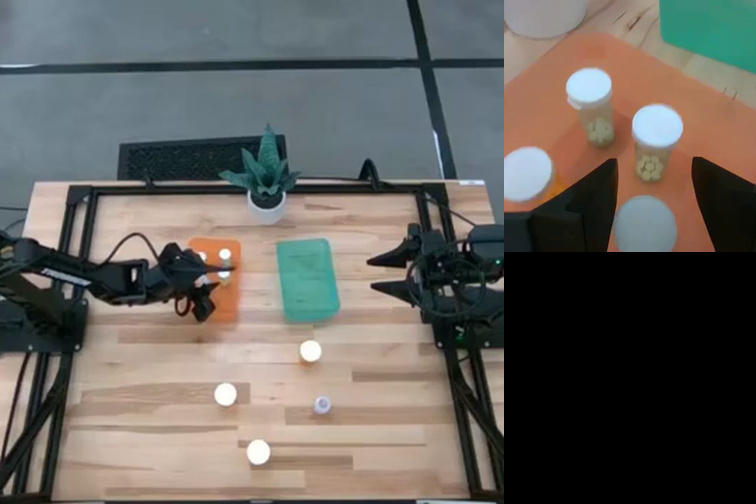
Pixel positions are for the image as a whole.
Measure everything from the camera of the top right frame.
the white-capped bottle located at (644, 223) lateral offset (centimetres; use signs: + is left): 0.5
